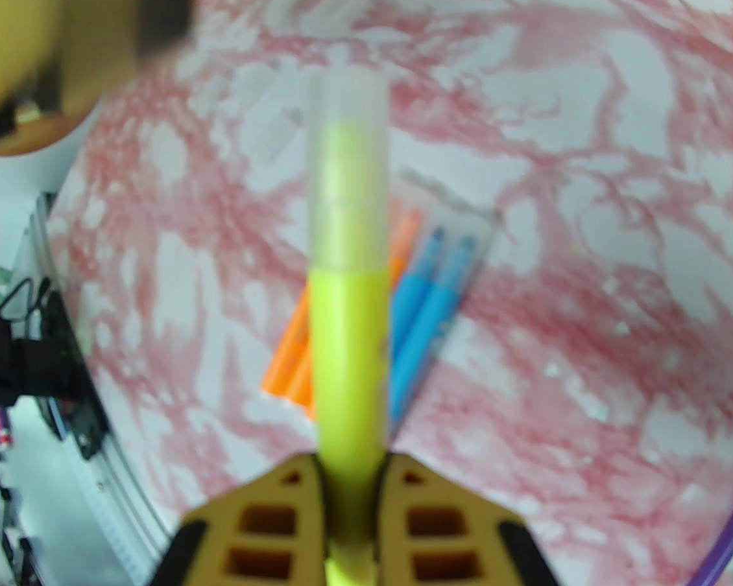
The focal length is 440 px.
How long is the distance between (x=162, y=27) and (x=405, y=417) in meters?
0.191

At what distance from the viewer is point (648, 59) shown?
0.533ft

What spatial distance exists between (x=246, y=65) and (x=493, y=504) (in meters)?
0.336

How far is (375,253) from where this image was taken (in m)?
0.075

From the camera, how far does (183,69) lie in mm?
341

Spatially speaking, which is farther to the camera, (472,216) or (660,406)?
(472,216)

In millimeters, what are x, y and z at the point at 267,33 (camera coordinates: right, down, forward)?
(-78, -205, 292)

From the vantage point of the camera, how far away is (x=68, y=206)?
42.2 cm

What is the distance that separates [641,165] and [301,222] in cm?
18.8

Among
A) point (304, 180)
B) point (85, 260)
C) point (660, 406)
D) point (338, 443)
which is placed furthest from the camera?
point (85, 260)

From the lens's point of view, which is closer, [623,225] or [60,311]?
[623,225]

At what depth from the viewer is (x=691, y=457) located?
0.138 metres

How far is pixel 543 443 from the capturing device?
6.83 inches

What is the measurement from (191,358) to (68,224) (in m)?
0.294

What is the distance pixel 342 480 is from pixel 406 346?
117mm

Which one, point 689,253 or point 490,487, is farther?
point 490,487

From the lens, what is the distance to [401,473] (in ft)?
0.260

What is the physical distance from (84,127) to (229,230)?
0.430 meters

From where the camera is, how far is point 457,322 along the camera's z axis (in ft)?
0.654

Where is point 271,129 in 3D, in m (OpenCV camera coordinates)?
(-0.063, -0.108, 0.271)

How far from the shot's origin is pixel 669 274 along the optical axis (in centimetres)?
15.5

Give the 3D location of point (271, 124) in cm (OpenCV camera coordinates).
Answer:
(-6.4, -11.3, 27.2)

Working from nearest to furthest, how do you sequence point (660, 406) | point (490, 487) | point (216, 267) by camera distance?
point (660, 406) → point (490, 487) → point (216, 267)
